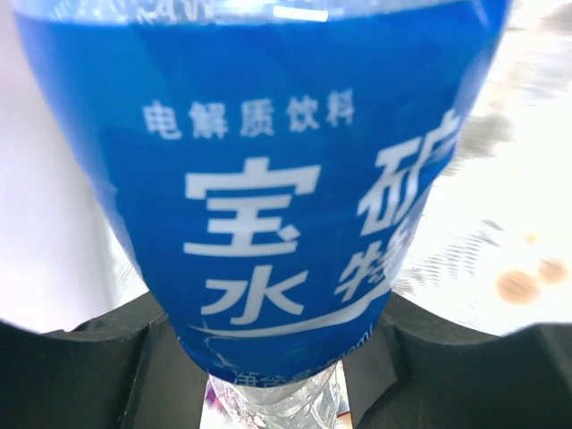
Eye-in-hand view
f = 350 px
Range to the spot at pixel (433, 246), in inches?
Depth: 15.9 in.
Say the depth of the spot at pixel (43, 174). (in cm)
Its depth is about 53.3 cm.
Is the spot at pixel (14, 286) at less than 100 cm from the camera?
yes
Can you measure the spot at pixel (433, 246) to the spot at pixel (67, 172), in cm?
57.7 cm
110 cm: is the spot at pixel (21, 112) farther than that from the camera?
no
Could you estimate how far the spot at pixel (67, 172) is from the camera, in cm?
58.6 cm.
